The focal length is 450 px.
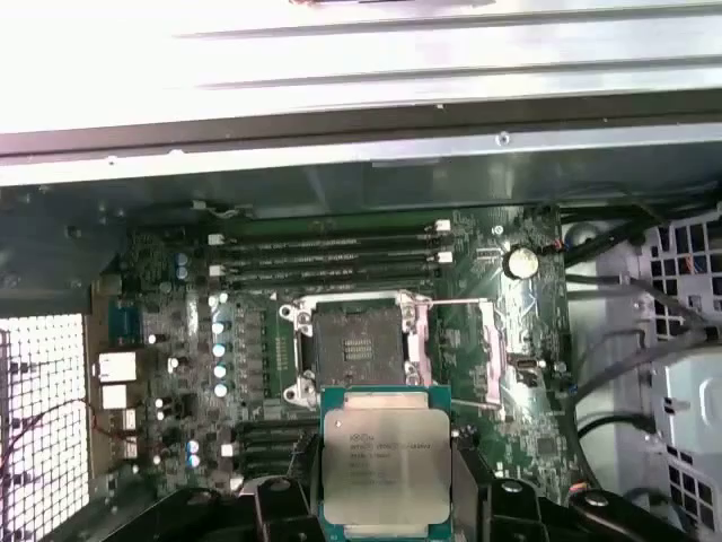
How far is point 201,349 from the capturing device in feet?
1.003

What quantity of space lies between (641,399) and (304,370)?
0.248 metres

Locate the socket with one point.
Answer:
[358,344]

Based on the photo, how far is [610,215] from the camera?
32.1 cm

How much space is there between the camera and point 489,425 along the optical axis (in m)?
0.302

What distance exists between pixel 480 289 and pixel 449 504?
17.8 cm

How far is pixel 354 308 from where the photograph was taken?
309 millimetres

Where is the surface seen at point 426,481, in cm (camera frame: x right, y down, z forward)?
(2.3, 6.8, 14.9)

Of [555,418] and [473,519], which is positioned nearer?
[473,519]

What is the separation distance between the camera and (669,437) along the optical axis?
300 millimetres

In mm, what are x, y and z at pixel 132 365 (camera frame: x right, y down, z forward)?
(-152, 59, 298)

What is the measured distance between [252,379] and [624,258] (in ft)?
0.912

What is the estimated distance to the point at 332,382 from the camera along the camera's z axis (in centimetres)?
30.4

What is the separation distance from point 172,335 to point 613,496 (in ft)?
0.909

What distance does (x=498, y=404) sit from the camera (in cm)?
30.3

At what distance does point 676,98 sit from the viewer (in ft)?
0.617

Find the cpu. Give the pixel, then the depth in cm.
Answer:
(386, 453), 15.0 cm

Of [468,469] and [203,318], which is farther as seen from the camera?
[203,318]
